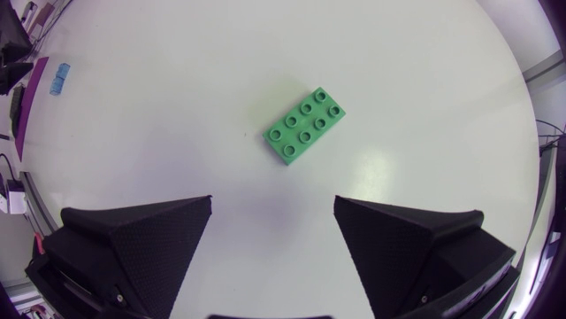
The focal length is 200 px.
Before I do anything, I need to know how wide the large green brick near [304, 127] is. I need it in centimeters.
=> 3.1
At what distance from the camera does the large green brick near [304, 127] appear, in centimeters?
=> 15.4
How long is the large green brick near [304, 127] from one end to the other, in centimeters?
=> 6.2
